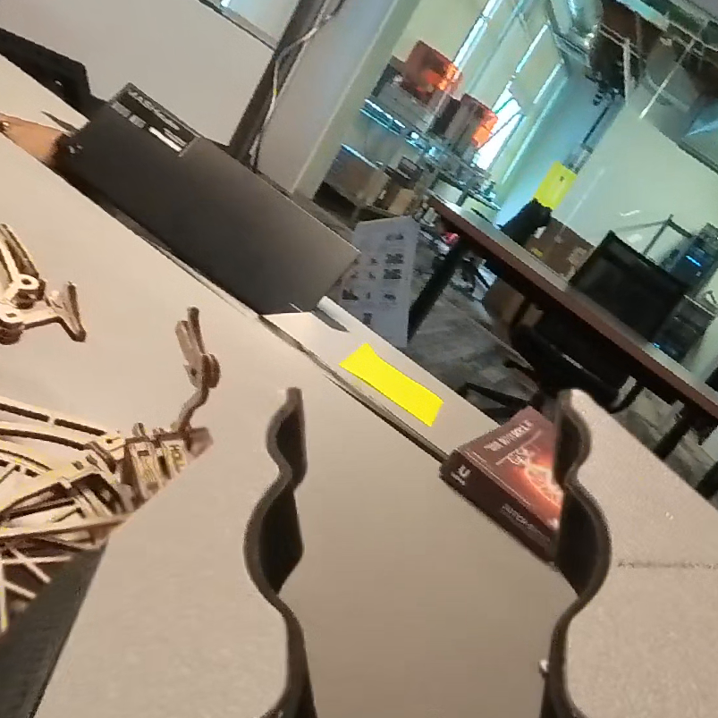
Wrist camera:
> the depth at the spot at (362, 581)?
The camera is 29.0 centimetres from the spot at (362, 581).
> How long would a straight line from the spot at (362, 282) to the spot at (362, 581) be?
Roughly 232.0 centimetres in a straight line.
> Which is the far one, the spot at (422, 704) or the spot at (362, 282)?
That's the spot at (362, 282).
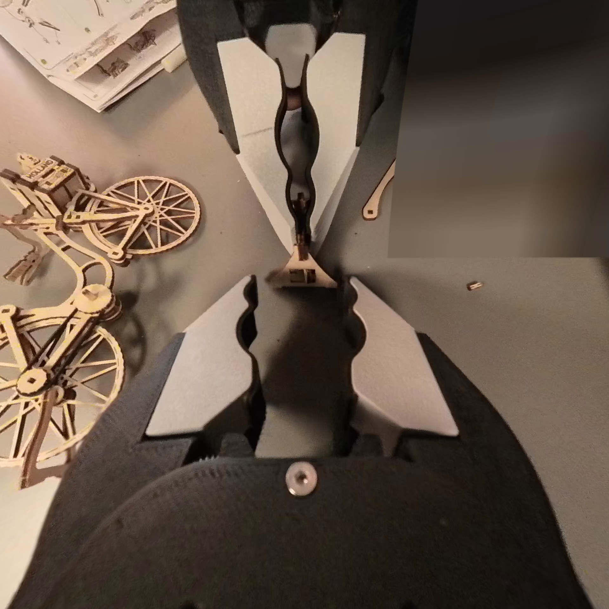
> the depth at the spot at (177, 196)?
The camera is 18.1 centimetres from the spot at (177, 196).
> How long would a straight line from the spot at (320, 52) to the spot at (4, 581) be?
Roughly 28.6 centimetres in a straight line.
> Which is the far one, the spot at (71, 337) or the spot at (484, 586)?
That's the spot at (71, 337).
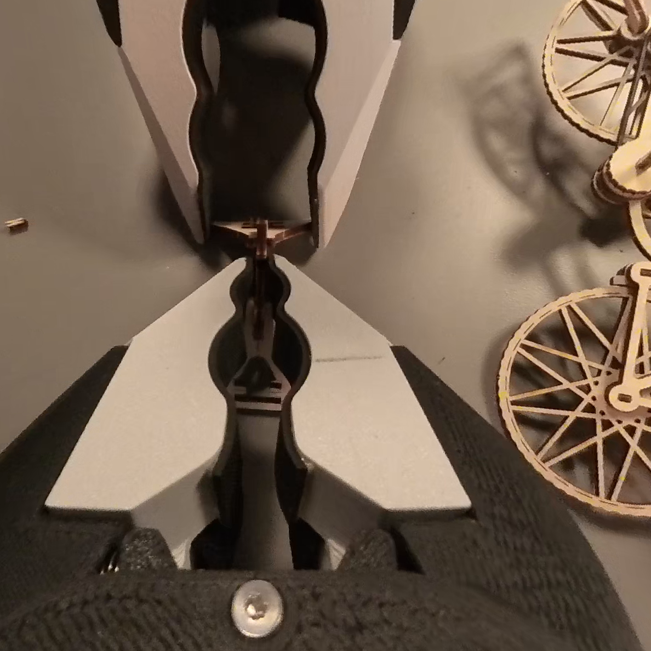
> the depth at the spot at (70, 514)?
The camera is 6.1 centimetres from the spot at (70, 514).
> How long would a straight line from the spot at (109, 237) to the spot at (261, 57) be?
Roughly 9.7 centimetres in a straight line.
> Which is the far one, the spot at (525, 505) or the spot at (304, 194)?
That's the spot at (304, 194).
